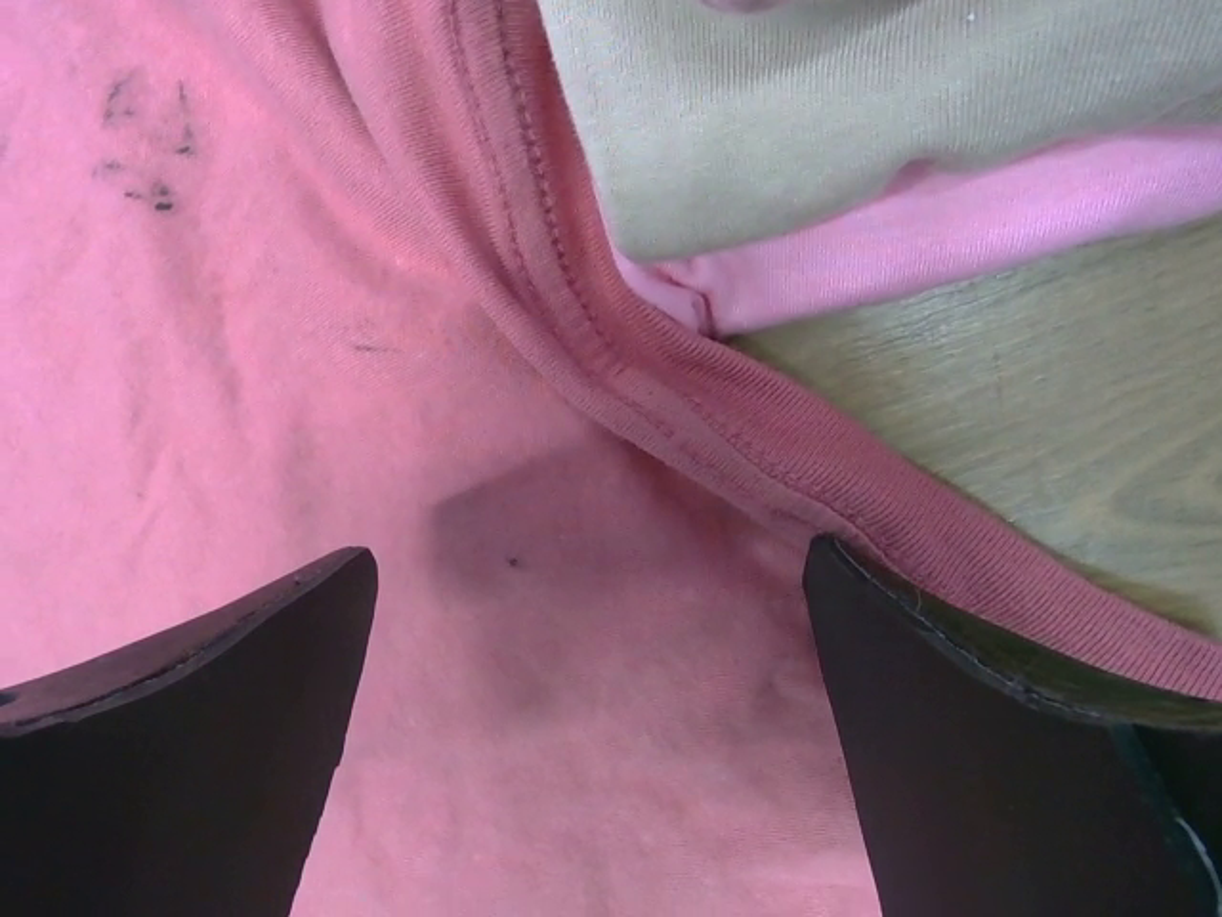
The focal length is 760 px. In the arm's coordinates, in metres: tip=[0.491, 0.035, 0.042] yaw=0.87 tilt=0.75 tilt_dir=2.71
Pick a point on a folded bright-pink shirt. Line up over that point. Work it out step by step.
Folded bright-pink shirt: at (993, 218)
Where the gripper would land: (602, 546)
Offset right in the image: about 0.067 m
Offset up in the image: about 0.060 m
Image right, in the arm's axes = (cos(yaw), sin(yaw)) = (cos(0.87), sin(0.87)) = (0.645, 0.764)
Image up, in the arm's axes = (-sin(yaw), cos(yaw)) = (-0.764, 0.645)
Move = offset right * image right + offset up * image up = 0.067 * (0.645, 0.764) + 0.060 * (-0.764, 0.645) = (-0.003, 0.090) m
Target = tip + move = (0.491, 0.035) + (-0.003, 0.090) = (0.488, 0.125) m
Length of the move = sqrt((-0.003)^2 + 0.090^2) = 0.090 m
Lined up before moving (within 0.02 m)? 0.090 >= 0.02, so no
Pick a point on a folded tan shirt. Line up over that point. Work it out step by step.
Folded tan shirt: at (821, 115)
Where the gripper would land: (602, 546)
Offset right in the image: about 0.041 m
Offset up in the image: about 0.070 m
Image right, in the arm's axes = (cos(yaw), sin(yaw)) = (cos(0.87), sin(0.87)) = (0.645, 0.764)
Image up, in the arm's axes = (-sin(yaw), cos(yaw)) = (-0.764, 0.645)
Move = offset right * image right + offset up * image up = 0.041 * (0.645, 0.764) + 0.070 * (-0.764, 0.645) = (-0.027, 0.076) m
Target = tip + move = (0.491, 0.035) + (-0.027, 0.076) = (0.464, 0.111) m
Length of the move = sqrt((-0.027)^2 + 0.076^2) = 0.081 m
Lined up before moving (within 0.02 m)? 0.081 >= 0.02, so no
